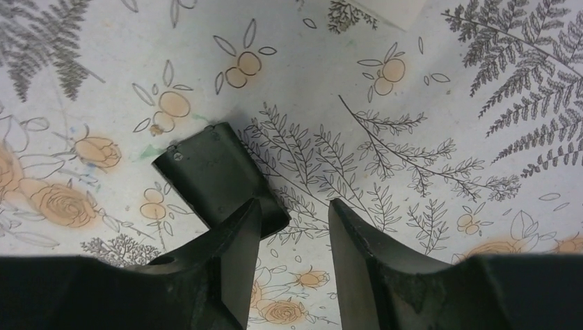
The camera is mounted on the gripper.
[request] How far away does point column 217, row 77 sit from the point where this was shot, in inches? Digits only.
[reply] 4.9
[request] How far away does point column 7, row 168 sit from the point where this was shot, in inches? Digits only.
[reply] 5.5
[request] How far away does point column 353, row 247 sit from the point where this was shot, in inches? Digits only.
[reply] 3.3
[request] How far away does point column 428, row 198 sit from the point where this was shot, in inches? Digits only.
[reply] 6.5
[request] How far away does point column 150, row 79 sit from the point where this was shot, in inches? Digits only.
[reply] 4.9
